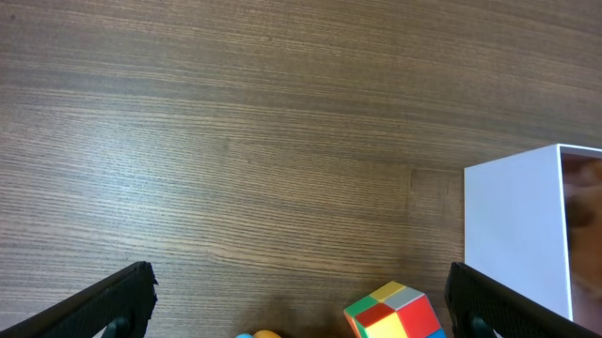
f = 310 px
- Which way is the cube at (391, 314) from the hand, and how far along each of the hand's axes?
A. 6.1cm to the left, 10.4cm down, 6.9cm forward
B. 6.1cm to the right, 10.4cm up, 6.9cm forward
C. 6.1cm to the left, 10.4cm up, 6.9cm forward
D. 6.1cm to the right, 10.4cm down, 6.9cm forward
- D
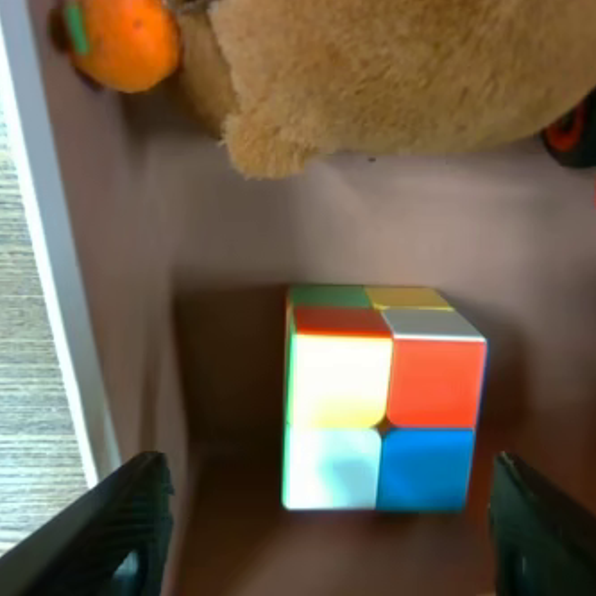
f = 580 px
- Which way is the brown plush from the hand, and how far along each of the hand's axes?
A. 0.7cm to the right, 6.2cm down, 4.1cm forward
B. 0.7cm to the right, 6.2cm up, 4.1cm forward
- B
